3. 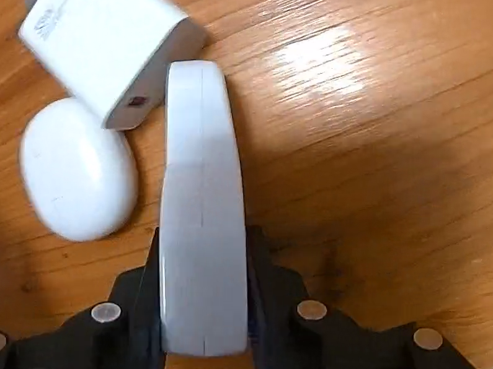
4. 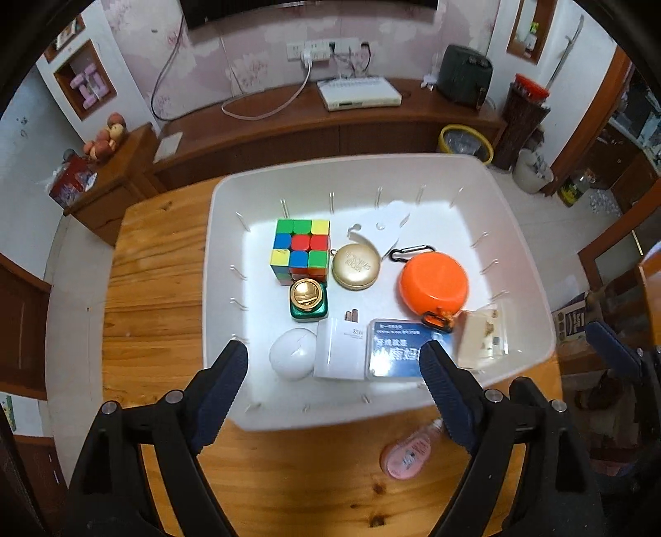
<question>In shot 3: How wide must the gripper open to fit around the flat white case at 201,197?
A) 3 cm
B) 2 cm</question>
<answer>B</answer>
